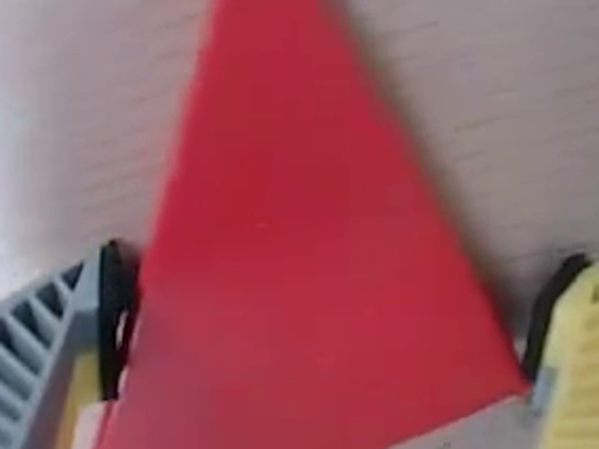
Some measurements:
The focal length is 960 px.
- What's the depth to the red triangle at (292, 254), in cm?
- 12.0 cm
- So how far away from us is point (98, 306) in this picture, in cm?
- 11.1 cm
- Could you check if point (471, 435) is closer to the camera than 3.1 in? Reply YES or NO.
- NO
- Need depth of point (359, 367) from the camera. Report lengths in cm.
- 12.9 cm
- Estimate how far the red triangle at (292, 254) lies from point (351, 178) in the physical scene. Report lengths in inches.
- 0.5 in
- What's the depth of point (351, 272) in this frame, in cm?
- 12.2 cm
